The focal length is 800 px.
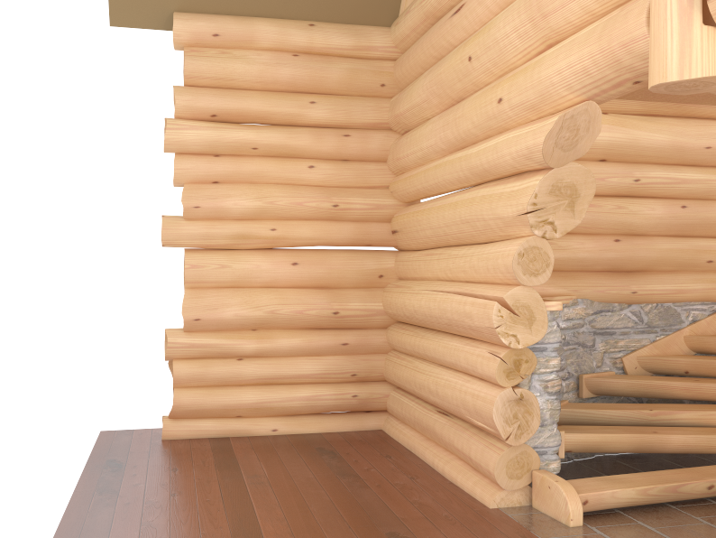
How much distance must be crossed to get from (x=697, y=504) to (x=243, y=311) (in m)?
4.66

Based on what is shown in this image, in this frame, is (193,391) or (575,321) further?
(193,391)

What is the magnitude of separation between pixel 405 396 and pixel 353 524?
9.77ft

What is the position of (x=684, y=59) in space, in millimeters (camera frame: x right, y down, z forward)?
(1474, -946, 3574)

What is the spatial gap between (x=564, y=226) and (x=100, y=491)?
4.11m

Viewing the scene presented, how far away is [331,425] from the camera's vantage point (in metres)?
8.63

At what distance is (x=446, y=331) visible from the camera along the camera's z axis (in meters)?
7.05

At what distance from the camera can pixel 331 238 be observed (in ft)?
28.5

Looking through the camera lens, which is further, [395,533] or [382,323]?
[382,323]

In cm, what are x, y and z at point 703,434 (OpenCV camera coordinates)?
(274, 131, 623)

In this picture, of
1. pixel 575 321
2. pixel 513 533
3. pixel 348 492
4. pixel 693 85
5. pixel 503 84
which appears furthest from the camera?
pixel 575 321

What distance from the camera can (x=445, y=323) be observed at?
22.3 ft

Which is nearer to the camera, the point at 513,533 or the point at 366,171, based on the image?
the point at 513,533

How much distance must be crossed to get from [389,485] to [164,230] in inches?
141

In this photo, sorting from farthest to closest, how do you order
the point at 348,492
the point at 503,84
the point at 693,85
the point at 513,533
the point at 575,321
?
the point at 575,321 > the point at 348,492 > the point at 503,84 > the point at 513,533 > the point at 693,85

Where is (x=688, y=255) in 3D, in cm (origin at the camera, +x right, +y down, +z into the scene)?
(312, -12, 746)

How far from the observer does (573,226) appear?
18.4 ft

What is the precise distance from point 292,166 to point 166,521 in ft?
13.6

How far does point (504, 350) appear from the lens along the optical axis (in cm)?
584

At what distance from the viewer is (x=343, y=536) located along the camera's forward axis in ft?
17.1

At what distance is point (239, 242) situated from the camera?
8466mm

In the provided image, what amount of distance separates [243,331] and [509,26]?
4.38 m

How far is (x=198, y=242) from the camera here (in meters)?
8.35
